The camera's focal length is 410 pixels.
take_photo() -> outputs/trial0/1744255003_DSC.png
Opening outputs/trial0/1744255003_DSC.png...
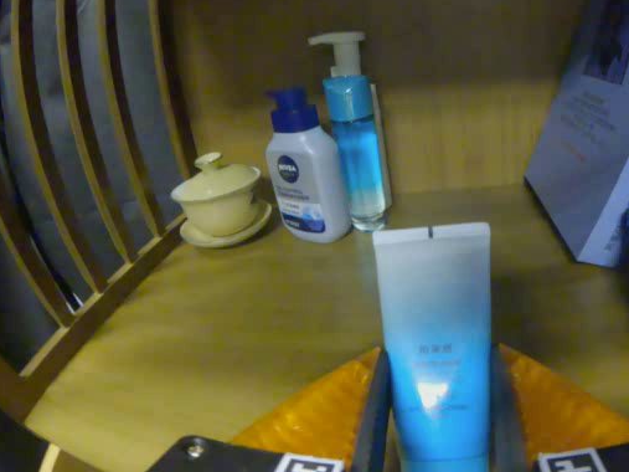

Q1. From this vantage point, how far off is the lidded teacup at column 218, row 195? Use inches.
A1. approximately 12.8 inches

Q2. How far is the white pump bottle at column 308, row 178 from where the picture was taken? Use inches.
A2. approximately 12.0 inches

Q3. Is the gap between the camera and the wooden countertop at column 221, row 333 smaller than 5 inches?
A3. no

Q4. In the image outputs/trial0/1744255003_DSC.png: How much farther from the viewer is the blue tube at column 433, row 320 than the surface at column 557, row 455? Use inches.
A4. approximately 2.3 inches

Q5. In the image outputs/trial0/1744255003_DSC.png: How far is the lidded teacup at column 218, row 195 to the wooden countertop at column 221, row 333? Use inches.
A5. approximately 5.1 inches

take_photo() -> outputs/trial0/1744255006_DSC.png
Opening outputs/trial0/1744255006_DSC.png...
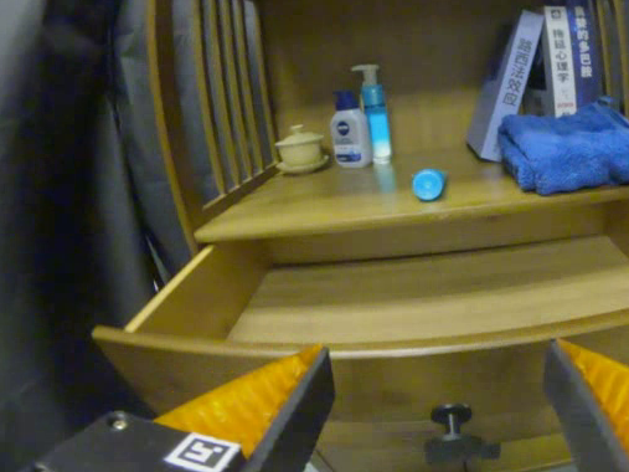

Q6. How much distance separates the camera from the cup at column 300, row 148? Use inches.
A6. approximately 25.0 inches

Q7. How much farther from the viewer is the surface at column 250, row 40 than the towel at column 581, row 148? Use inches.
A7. approximately 12.5 inches

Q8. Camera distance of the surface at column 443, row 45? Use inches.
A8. approximately 23.9 inches

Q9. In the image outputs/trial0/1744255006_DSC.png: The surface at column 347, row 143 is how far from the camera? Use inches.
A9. approximately 24.6 inches

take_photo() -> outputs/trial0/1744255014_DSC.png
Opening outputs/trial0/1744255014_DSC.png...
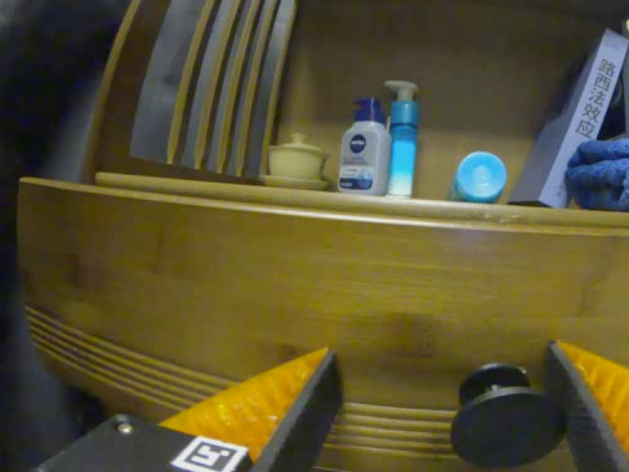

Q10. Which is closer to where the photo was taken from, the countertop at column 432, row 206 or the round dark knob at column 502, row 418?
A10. the round dark knob

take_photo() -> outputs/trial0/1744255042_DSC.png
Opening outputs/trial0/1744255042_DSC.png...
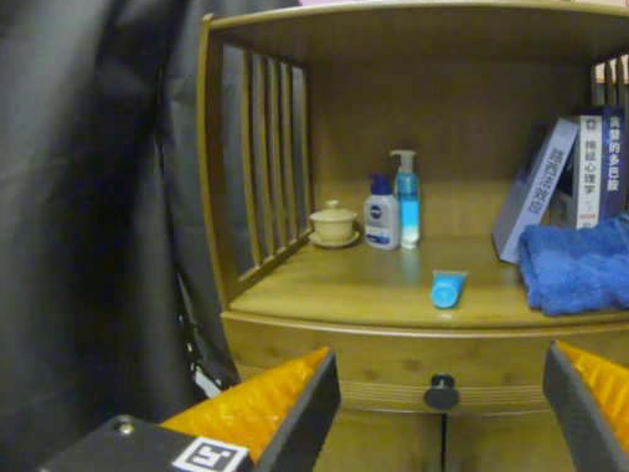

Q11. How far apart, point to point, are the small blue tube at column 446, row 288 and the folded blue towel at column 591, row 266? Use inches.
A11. approximately 6.6 inches

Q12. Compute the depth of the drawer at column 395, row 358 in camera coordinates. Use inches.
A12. approximately 16.9 inches

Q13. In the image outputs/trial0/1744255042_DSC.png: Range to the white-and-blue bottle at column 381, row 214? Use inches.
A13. approximately 26.2 inches

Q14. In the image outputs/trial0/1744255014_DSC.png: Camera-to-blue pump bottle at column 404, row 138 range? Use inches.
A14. approximately 18.7 inches

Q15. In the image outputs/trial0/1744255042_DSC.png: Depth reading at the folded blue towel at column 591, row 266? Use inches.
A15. approximately 14.4 inches

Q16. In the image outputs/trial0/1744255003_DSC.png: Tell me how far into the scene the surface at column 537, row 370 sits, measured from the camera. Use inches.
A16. approximately 4.2 inches

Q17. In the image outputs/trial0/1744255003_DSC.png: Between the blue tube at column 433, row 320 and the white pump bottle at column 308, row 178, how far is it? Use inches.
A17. approximately 8.1 inches

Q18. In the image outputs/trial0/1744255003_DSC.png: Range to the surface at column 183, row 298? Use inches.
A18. approximately 11.8 inches

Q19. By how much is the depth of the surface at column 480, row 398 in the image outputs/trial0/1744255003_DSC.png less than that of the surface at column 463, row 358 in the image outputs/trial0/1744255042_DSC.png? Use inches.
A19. 11.4 inches

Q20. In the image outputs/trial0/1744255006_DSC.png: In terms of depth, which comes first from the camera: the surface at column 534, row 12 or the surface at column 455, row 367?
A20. the surface at column 455, row 367

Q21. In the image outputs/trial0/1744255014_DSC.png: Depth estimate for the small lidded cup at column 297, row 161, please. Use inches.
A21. approximately 18.8 inches

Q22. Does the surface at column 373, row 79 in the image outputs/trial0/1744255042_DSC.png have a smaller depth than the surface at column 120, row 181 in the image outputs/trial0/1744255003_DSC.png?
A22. no

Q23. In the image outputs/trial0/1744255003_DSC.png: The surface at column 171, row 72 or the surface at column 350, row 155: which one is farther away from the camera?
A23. the surface at column 171, row 72

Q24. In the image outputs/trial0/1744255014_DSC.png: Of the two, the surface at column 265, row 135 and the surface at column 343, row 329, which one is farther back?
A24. the surface at column 265, row 135

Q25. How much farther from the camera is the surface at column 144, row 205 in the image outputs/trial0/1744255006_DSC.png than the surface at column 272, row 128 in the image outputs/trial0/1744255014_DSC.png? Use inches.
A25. 10.6 inches

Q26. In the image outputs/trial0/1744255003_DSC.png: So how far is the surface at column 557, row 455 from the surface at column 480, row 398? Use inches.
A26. approximately 2.2 inches

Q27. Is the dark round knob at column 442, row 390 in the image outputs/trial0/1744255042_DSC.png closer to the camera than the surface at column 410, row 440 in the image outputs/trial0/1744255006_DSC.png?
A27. no

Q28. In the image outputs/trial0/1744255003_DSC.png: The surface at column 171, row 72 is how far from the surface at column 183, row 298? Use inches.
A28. approximately 9.8 inches

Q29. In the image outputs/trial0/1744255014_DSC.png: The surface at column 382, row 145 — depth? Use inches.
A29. approximately 18.1 inches

